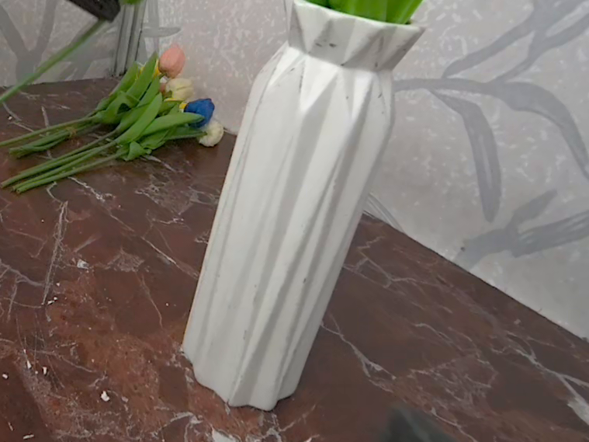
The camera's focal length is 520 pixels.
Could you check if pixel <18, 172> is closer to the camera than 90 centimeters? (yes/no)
Yes.

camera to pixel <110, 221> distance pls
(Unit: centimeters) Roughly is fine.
Depth: 48 centimeters.

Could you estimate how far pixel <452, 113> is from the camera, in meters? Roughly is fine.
The depth is 0.66 meters.

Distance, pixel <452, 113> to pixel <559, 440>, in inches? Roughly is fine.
I get 12 inches.

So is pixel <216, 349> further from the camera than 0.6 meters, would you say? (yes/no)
No.

